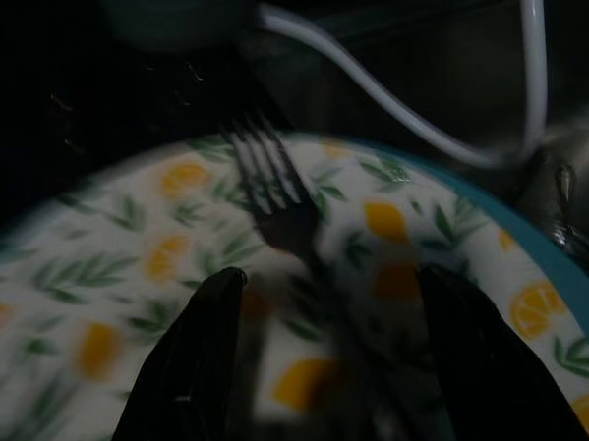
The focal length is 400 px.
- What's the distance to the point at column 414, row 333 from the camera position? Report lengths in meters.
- Somewhere near 0.109 meters.
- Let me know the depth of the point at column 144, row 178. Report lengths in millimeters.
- It's about 135 millimeters away.
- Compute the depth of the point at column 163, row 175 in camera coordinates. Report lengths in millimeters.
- That's 136 millimeters.
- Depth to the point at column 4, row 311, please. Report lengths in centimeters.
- That's 11.5 centimeters.
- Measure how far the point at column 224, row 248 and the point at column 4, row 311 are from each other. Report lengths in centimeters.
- Estimated: 6.4 centimeters.
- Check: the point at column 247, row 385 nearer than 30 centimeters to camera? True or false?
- true
